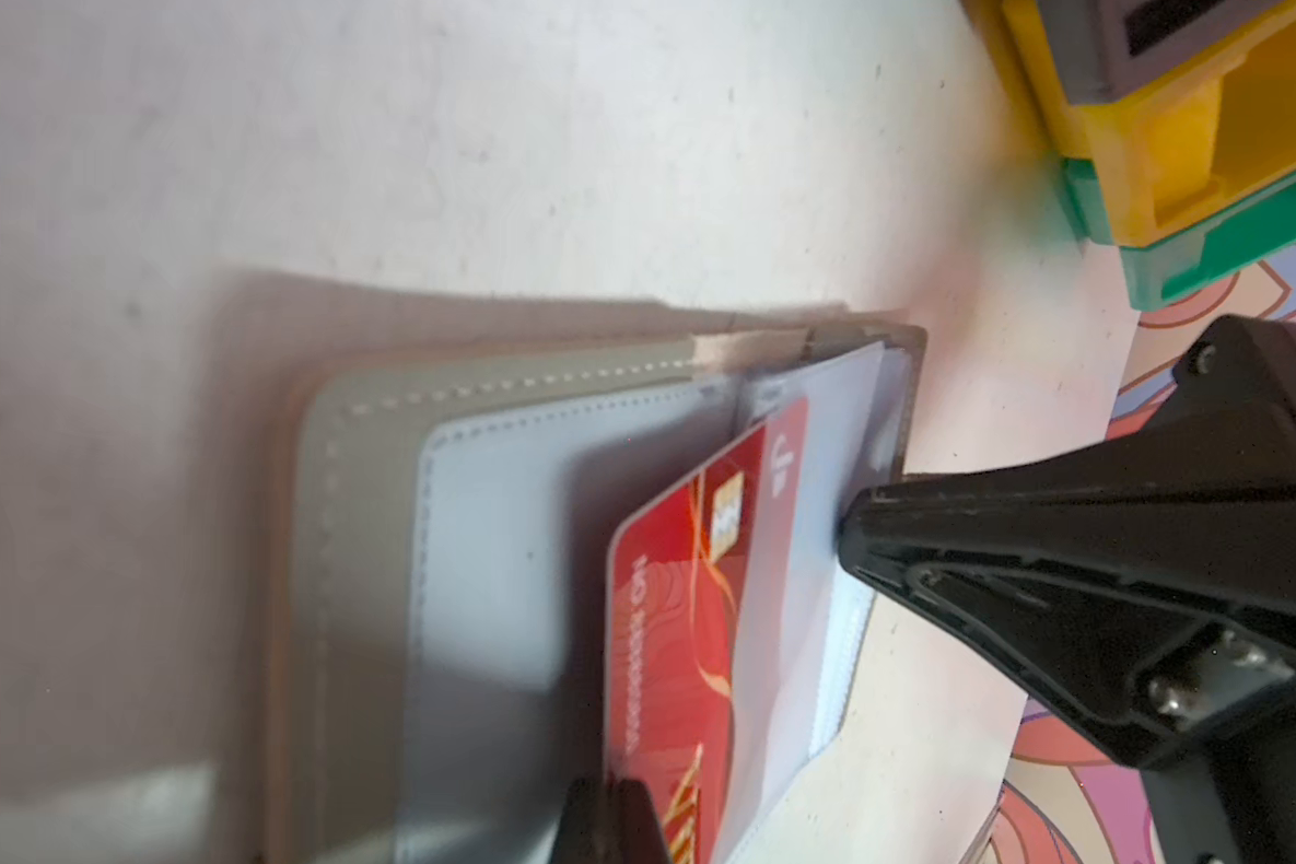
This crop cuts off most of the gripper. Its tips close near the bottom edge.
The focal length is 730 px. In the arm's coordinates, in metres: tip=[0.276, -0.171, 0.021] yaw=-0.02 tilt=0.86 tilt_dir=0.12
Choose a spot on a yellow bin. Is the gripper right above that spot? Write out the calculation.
Yellow bin: pixel (1292, 85)
Spot straight below the gripper: (521, 777)
Error right in the image ≈ 0.257 m
Error up in the image ≈ 0.089 m
Image right, in the arm's axes = (cos(yaw), sin(yaw)) = (cos(-0.02), sin(-0.02)) = (1.000, -0.020)
Image up, in the arm's axes = (-sin(yaw), cos(yaw)) = (0.020, 1.000)
Move = error right · image right + error up · image up = 0.257 · (1.000, -0.020) + 0.089 · (0.020, 1.000) = (0.259, 0.084) m
New position = tip + move = (0.276, -0.171) + (0.259, 0.084) = (0.535, -0.087) m
Distance to move = √(0.259² + 0.084²) = 0.272 m
Lined up (within 0.02 m)? 0.272 ≥ 0.02, so no
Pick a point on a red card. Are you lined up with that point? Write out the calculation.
Red card: pixel (701, 546)
Spot straight below the gripper: (521, 777)
Error right in the image ≈ 0.025 m
Error up in the image ≈ 0.029 m
Image right, in the arm's axes = (cos(yaw), sin(yaw)) = (cos(-0.02), sin(-0.02)) = (1.000, -0.020)
Image up, in the arm's axes = (-sin(yaw), cos(yaw)) = (0.020, 1.000)
Move = error right · image right + error up · image up = 0.025 · (1.000, -0.020) + 0.029 · (0.020, 1.000) = (0.026, 0.029) m
New position = tip + move = (0.276, -0.171) + (0.026, 0.029) = (0.302, -0.142) m
Distance to move = √(0.026² + 0.029²) = 0.039 m
Lined up (within 0.02 m)? 0.039 ≥ 0.02, so no
